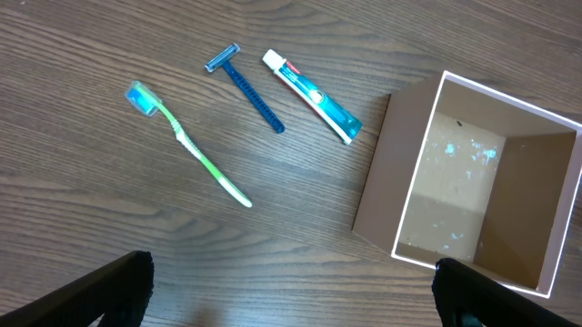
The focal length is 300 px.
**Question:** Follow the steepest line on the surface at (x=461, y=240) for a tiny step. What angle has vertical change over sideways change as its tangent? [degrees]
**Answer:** approx. 0°

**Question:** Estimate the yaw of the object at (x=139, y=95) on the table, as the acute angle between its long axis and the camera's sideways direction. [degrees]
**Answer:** approx. 46°

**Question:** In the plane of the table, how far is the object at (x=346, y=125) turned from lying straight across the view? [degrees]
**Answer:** approx. 41°

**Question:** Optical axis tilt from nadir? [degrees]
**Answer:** approx. 10°

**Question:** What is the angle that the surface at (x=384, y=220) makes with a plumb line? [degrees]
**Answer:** approx. 1°

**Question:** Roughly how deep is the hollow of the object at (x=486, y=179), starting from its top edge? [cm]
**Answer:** approx. 10.1 cm

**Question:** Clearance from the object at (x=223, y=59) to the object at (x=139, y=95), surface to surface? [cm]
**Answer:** approx. 6.1 cm

